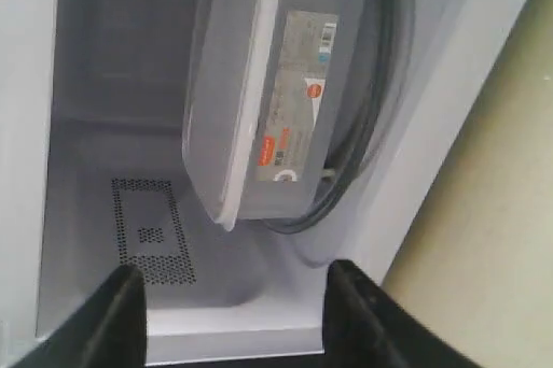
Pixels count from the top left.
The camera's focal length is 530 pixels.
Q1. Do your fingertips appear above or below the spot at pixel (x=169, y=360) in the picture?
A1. above

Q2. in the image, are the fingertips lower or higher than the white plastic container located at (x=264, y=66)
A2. lower

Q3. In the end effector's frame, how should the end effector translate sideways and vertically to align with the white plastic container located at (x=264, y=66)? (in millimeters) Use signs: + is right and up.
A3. 19, 21

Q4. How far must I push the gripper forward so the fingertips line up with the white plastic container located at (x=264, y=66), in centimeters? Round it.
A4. 18

